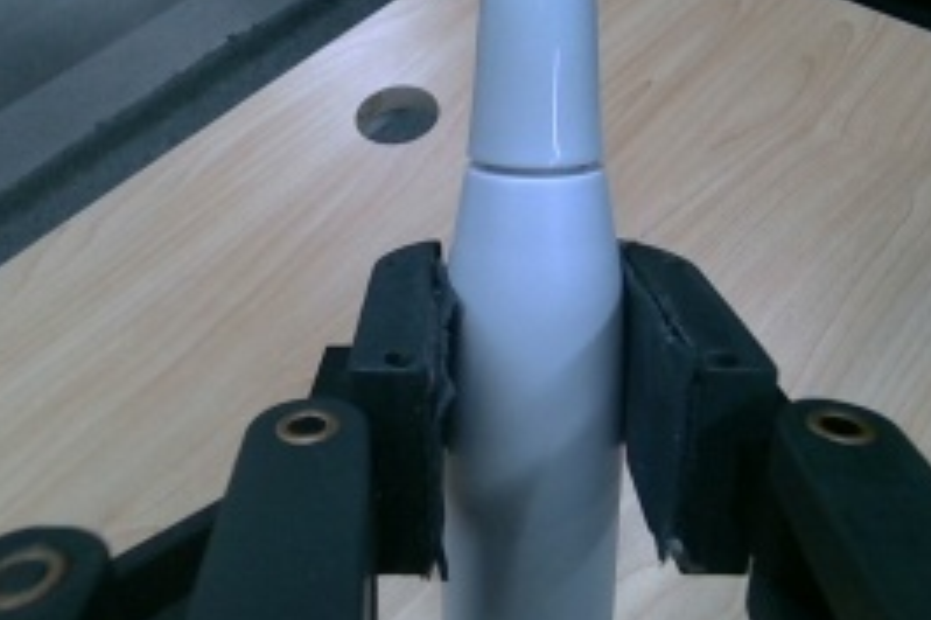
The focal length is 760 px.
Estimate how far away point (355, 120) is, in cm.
44.8
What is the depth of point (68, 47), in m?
1.53
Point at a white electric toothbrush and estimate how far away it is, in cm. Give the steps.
Position in the image: (537, 260)
Endpoints: (453, 261), (617, 263)
Size in pixels = sqrt((617 - 453)^2 + (263 - 261)^2) = 164 px
Real size ≈ 2.0 cm
Depth = focal length * real size / size in pixels = 760 * 2.0 / 164 = 9.3 cm
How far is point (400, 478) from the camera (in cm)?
7.7
